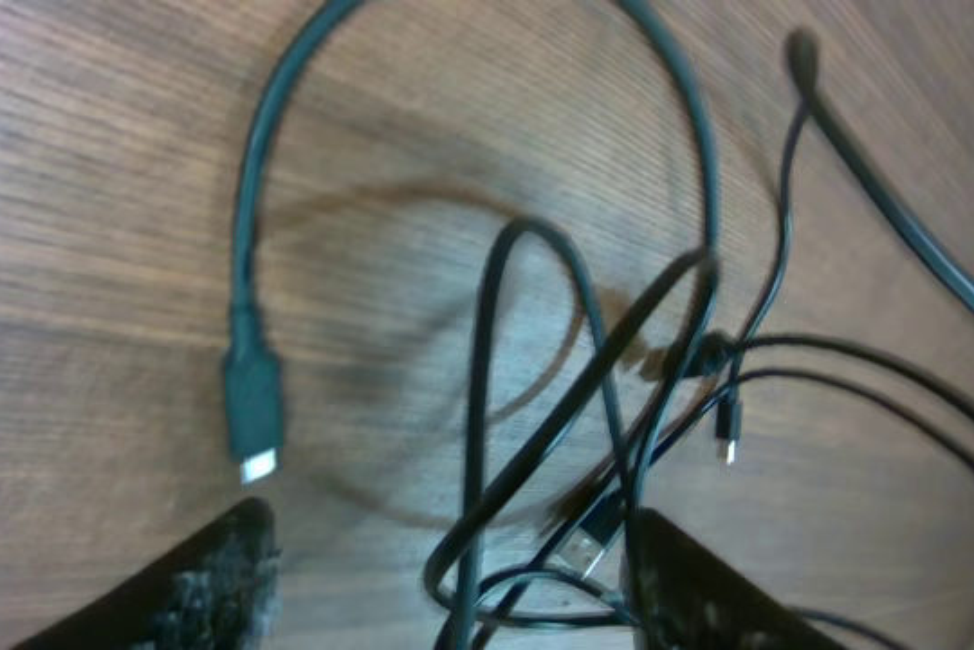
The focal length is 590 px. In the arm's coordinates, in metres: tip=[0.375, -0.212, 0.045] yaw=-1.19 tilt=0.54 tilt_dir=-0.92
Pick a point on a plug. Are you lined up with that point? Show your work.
Plug: at (253, 387)
Spot straight below the gripper: (331, 396)
Offset right in the image ≈ -0.019 m
Offset up in the image ≈ 0.009 m
Image right, in the arm's axes = (cos(yaw), sin(yaw)) = (cos(-1.19), sin(-1.19)) = (0.372, -0.928)
Image up, in the arm's axes = (-sin(yaw), cos(yaw)) = (0.928, 0.372)
Move = offset right × image right + offset up × image up = -0.019 × (0.372, -0.928) + 0.009 × (0.928, 0.372) = (0.001, 0.021) m
Goal = tip + move = (0.375, -0.212) + (0.001, 0.021) = (0.376, -0.191) m
Length of the move = √(0.001² + 0.021²) = 0.021 m
Lined up (within 0.02 m)? 0.021 ≥ 0.02, so no
